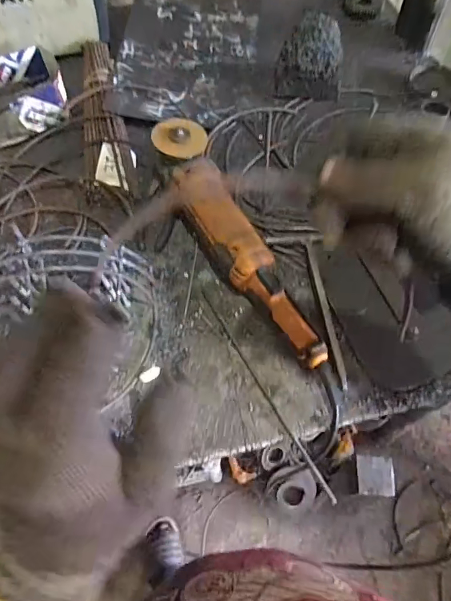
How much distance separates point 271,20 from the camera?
870mm

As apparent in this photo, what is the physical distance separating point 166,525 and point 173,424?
1096 millimetres

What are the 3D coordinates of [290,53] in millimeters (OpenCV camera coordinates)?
(104, -398, 696)

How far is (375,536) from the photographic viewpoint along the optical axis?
117.5 cm

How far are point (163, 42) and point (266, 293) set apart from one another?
0.575m

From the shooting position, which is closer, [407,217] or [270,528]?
[407,217]

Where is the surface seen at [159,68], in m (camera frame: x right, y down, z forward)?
(-0.117, -0.409, 0.763)

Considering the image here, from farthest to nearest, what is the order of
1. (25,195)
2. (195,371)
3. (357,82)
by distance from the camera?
(357,82) → (25,195) → (195,371)

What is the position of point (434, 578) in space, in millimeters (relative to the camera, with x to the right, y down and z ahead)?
(539, 718, 1115)

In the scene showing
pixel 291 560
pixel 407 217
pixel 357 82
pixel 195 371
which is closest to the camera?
pixel 407 217

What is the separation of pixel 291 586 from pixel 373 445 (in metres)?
1.063

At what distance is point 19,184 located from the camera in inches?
26.06

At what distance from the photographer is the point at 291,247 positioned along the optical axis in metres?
0.593

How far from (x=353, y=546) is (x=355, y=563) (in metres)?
0.039

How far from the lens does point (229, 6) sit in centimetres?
87.2

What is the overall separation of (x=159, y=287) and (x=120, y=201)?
0.150m

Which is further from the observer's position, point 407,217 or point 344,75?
point 344,75

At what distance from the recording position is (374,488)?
116.3cm

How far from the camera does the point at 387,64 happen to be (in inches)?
30.33

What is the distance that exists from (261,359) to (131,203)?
30.1 cm

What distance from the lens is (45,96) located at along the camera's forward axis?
2.538 feet

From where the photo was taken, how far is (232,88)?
75.0 cm

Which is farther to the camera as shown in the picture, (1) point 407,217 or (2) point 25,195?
(2) point 25,195
